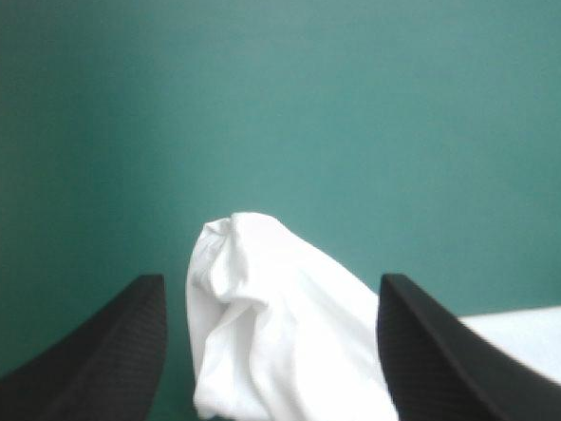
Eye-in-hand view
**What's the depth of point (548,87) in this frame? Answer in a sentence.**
I'd estimate 12.8 inches.

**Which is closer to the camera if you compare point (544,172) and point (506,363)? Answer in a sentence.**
Pretty sure it's point (506,363).

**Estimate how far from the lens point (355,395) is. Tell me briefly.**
9.8 inches, roughly.

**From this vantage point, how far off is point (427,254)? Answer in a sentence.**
The camera is 11.3 inches from point (427,254).

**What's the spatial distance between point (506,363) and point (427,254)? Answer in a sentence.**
It comes to 8.4 inches.

